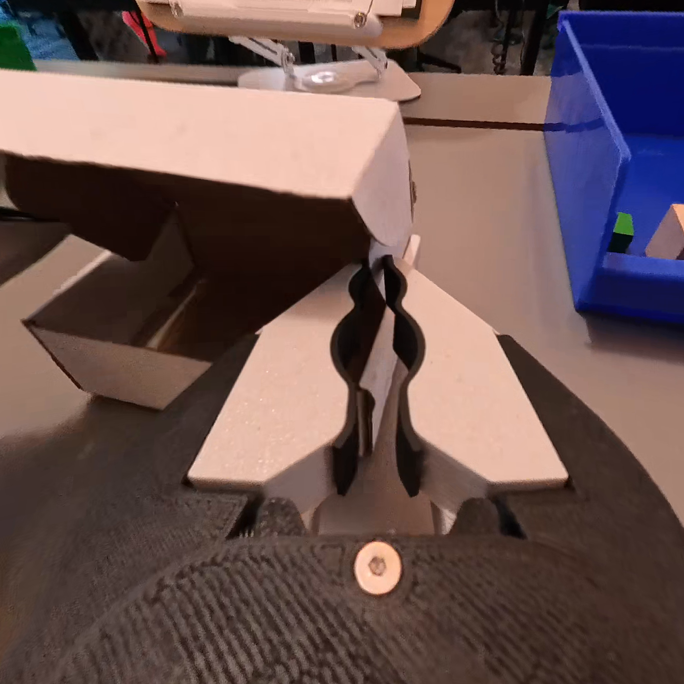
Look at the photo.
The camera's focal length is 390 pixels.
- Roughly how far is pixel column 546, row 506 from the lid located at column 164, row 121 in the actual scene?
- 5.2 in
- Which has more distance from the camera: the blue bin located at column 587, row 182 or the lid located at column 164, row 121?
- the blue bin
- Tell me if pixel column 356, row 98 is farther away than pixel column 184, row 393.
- yes
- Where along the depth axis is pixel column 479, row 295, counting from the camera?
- 9.6 in
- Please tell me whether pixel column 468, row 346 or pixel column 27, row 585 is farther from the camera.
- pixel column 27, row 585
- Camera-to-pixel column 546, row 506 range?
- 2.4 in
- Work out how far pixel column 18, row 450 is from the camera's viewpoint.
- 8.4 in
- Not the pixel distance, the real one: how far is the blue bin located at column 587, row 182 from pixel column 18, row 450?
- 12.9 in
